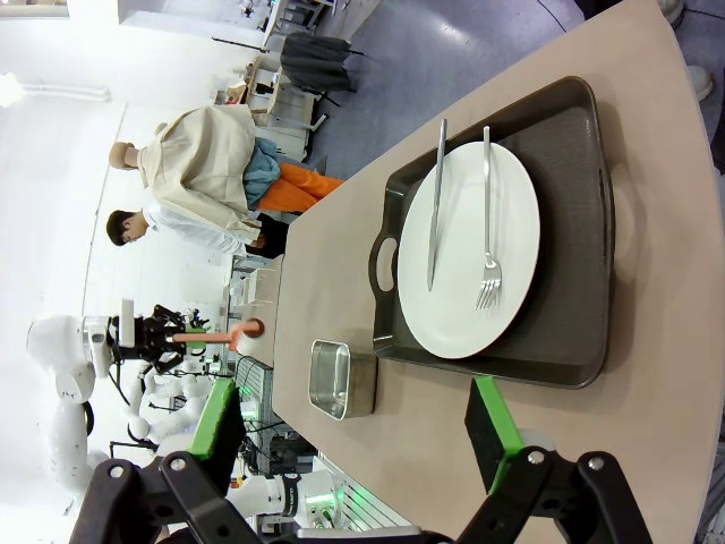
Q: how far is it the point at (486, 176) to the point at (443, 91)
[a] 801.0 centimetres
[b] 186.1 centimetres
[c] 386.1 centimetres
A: [b] 186.1 centimetres
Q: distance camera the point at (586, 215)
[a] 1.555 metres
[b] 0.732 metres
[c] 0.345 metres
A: [c] 0.345 metres
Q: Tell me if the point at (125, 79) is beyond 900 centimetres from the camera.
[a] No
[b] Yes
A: [a] No
